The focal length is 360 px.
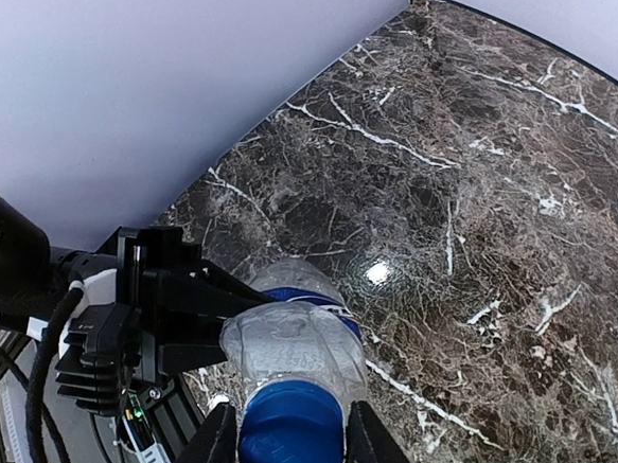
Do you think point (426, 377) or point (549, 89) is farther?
point (549, 89)

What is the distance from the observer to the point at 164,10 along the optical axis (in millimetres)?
392

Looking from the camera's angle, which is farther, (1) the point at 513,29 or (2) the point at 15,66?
(1) the point at 513,29

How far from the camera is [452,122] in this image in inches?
16.88

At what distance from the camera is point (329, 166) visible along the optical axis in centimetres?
46.8

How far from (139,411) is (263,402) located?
17.18 inches

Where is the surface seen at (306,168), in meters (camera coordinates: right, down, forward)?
(-0.003, -0.083, 0.480)

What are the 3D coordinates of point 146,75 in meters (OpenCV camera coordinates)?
(-0.223, -0.217, 0.438)

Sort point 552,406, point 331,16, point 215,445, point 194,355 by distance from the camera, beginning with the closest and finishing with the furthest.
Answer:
1. point 215,445
2. point 194,355
3. point 552,406
4. point 331,16

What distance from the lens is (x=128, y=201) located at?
54.5 centimetres

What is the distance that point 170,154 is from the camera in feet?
1.774

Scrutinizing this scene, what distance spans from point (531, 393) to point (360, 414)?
29.7 cm

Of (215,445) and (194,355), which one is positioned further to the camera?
(194,355)

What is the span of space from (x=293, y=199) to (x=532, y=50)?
16.82 inches

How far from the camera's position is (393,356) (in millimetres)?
343

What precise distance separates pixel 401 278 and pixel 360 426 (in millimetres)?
308

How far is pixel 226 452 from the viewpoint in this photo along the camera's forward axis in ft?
0.251

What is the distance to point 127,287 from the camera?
17.9 centimetres

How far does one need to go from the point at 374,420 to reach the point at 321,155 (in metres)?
0.426

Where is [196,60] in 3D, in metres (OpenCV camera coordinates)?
(-0.160, -0.247, 0.468)

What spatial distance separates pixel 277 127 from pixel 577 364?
49.6 centimetres

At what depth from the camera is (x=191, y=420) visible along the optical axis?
38.5cm

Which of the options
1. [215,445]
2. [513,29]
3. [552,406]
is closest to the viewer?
[215,445]
